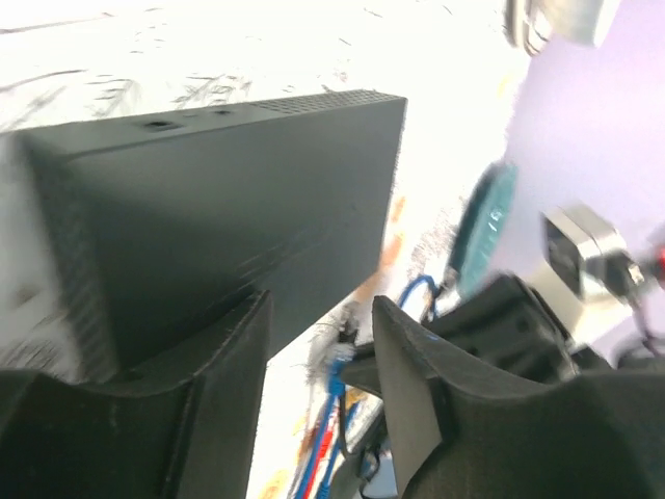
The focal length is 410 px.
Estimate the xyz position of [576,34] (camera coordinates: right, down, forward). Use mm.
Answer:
(234, -203, 374)

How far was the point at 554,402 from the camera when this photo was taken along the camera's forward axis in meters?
0.038

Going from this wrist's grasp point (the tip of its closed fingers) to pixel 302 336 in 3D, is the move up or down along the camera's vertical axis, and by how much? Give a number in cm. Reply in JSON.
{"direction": "down", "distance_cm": 3.2}

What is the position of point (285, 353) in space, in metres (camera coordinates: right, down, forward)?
(-0.023, 0.058, 0.237)

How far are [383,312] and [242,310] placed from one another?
0.042 metres

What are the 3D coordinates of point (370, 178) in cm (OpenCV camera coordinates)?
(2.2, -3.5, 19.1)

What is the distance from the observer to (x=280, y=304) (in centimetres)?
16.2

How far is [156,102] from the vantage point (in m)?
0.116

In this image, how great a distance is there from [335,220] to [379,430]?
1.299ft

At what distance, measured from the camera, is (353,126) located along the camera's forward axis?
0.162 metres

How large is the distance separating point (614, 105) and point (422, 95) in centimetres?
38.8

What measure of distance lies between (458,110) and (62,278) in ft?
1.104

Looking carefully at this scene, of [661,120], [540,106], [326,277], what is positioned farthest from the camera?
[540,106]

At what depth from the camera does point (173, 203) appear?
0.100 m

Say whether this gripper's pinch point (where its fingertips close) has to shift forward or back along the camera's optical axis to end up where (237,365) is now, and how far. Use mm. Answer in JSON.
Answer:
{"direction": "back", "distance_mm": 56}

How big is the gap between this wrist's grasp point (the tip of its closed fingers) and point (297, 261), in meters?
0.022

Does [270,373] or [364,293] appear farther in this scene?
[364,293]

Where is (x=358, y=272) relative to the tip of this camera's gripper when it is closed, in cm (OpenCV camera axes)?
(2.0, -0.7, 7.1)

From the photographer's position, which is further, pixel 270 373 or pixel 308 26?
pixel 270 373

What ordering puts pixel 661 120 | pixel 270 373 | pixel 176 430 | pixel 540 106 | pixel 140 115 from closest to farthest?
pixel 176 430
pixel 140 115
pixel 270 373
pixel 661 120
pixel 540 106

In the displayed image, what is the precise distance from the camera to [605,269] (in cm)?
21.4

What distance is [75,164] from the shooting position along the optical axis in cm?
7.8

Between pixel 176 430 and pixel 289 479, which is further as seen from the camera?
pixel 289 479

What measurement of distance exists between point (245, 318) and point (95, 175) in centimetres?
5.2

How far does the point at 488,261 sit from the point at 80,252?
69.1 cm

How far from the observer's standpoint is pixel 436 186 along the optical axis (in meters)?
0.378

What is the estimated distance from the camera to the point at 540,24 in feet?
1.286
